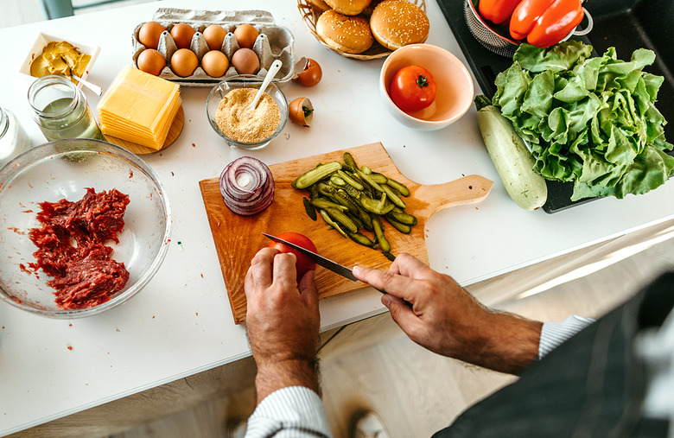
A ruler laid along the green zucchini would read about eighteen centimetres.
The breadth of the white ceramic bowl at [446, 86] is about fourteen centimetres.
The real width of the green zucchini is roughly five centimetres.
